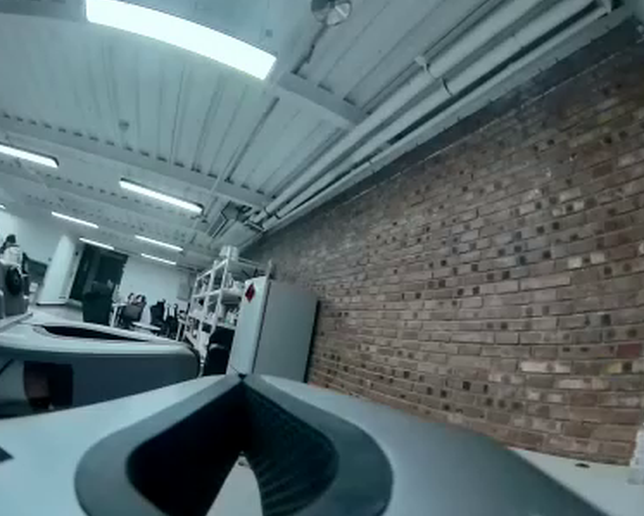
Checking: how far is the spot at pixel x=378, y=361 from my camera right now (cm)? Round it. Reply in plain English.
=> Relative to the camera, the spot at pixel x=378, y=361 sits at a depth of 173 centimetres.
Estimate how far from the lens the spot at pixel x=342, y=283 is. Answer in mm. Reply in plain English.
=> Along the camera's viewing axis, the spot at pixel x=342, y=283 is 2295 millimetres out.
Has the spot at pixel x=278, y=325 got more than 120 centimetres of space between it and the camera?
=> Yes.
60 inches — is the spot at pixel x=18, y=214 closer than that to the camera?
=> No.
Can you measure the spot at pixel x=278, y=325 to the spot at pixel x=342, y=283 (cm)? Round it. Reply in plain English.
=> The segment joining the spot at pixel x=278, y=325 and the spot at pixel x=342, y=283 has a length of 65 centimetres.
